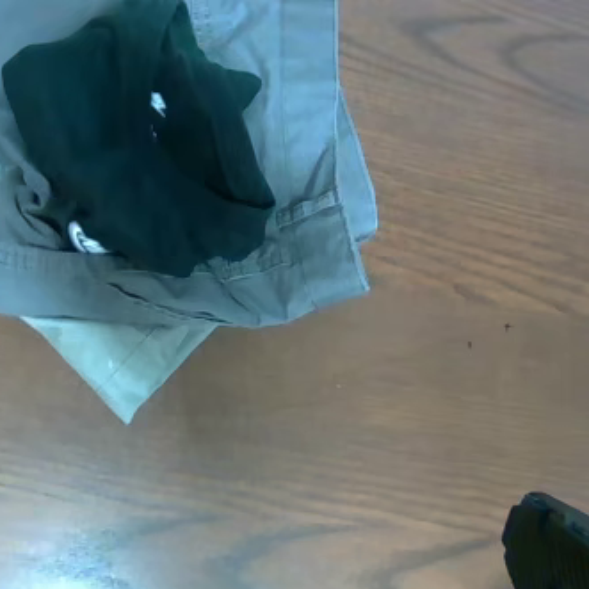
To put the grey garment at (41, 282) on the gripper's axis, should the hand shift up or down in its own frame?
To aim directly at the grey garment at (41, 282), the end effector must shift, in its own frame, down.
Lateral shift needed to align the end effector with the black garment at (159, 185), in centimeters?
For the black garment at (159, 185): 4.6 centimeters to the left.
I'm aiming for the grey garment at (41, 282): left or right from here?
It's left for the grey garment at (41, 282).
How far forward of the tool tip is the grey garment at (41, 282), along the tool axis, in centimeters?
Roughly 25.0 centimeters.
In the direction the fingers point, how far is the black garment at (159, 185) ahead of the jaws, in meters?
Around 0.270 meters forward.
